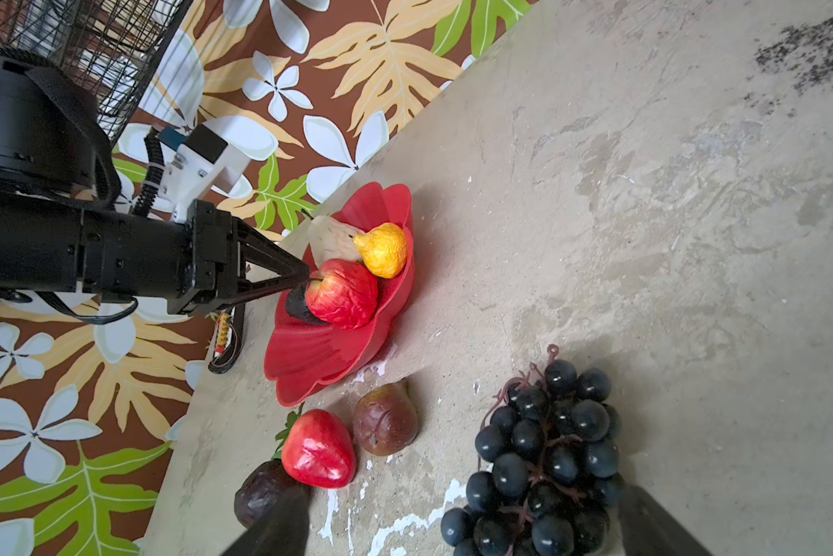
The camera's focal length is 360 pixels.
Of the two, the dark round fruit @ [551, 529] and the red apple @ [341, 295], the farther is the red apple.
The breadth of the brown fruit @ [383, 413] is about 5 cm.
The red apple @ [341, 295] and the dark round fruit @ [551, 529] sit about 28 cm from each other.
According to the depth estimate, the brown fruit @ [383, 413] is 27 cm from the camera.
